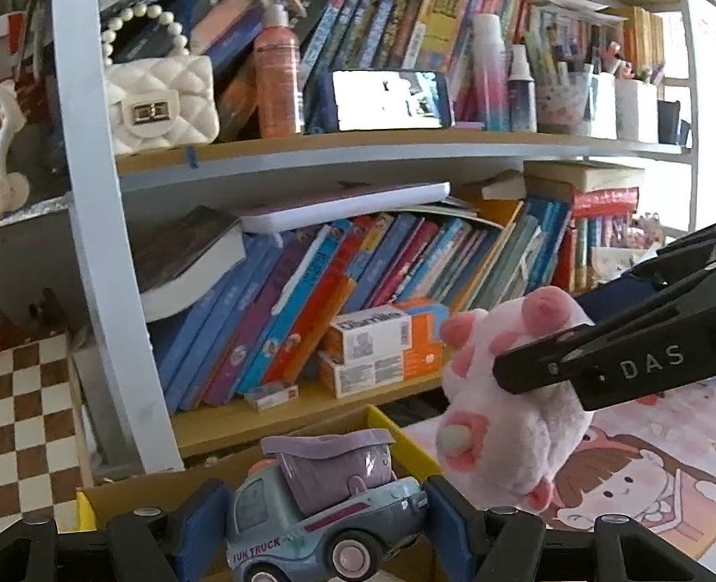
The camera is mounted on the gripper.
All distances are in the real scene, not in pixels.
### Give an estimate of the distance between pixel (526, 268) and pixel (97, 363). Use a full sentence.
Measured in 3D, the distance from pixel (526, 268) to pixel (97, 363) is 600 millimetres.

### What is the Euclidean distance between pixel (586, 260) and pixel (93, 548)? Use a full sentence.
The 3D distance between pixel (586, 260) and pixel (93, 548) comes to 853 millimetres.

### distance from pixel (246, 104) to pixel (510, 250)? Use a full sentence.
The segment joining pixel (246, 104) and pixel (510, 250) has a length of 423 millimetres.

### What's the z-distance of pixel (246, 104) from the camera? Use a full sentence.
The estimated depth of pixel (246, 104) from the camera is 494 millimetres.

